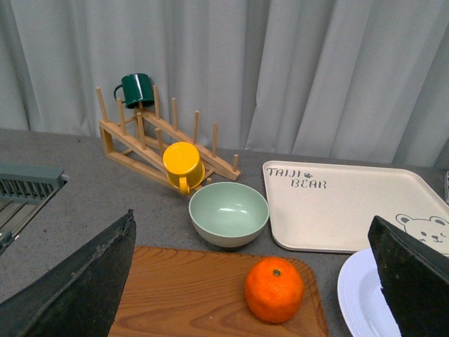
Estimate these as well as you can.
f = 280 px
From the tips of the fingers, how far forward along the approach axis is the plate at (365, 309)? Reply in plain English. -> Looks like 0.154 metres.
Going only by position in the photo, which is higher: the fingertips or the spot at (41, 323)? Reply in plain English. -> In the photo, the fingertips appear higher than the spot at (41, 323).
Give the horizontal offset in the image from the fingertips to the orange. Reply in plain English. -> Around 0.050 metres right.
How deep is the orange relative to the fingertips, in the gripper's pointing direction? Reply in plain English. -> About 0.144 metres, forward only.
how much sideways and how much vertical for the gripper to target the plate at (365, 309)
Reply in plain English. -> 0.182 metres right and 0.281 metres down.
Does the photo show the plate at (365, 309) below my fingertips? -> Yes.
